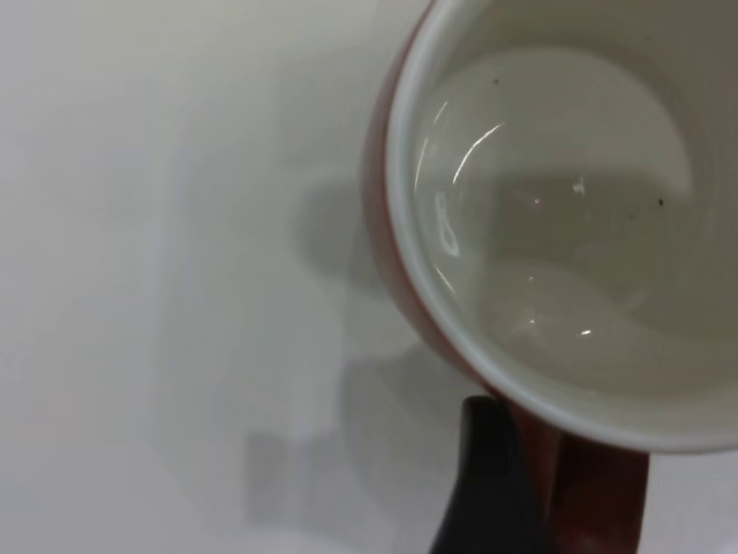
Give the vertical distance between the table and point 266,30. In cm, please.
0.0 cm.
